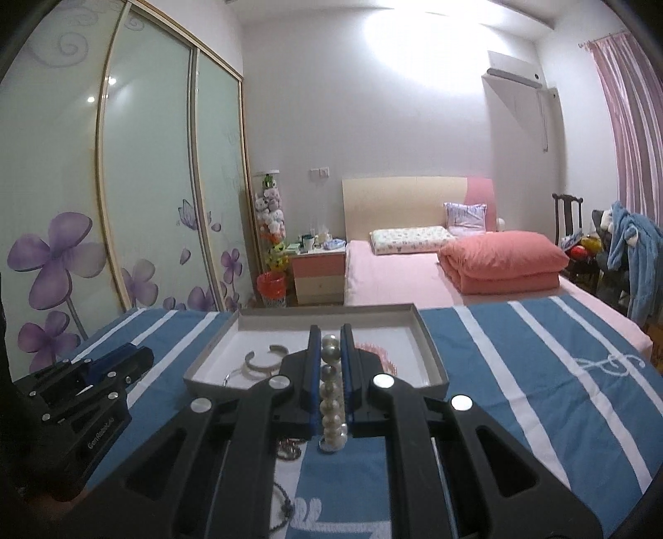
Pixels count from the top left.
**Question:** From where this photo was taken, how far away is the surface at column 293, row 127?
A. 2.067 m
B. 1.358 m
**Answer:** A.

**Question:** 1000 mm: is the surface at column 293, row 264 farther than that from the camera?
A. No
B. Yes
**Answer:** B.

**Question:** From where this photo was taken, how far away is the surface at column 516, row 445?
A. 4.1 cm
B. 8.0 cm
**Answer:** A.

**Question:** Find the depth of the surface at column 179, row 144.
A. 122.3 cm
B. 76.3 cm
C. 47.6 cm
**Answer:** A.

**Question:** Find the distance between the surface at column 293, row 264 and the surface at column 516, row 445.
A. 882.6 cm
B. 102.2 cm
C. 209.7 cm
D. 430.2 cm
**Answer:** C.

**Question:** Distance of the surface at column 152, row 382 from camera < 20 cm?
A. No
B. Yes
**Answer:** A.

